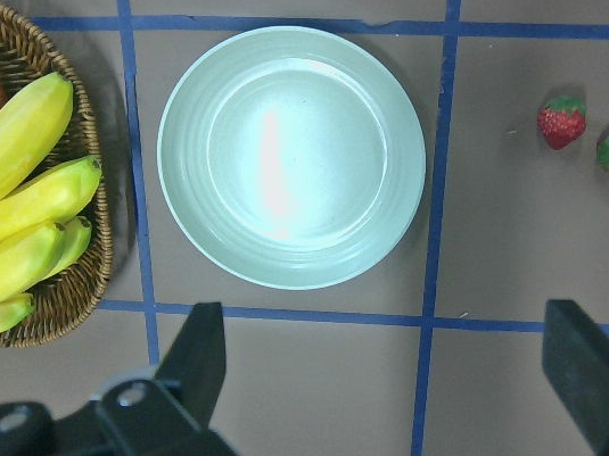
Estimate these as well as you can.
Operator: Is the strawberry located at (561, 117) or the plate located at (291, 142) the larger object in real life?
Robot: The plate.
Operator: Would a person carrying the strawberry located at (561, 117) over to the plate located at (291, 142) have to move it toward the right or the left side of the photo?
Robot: Left.
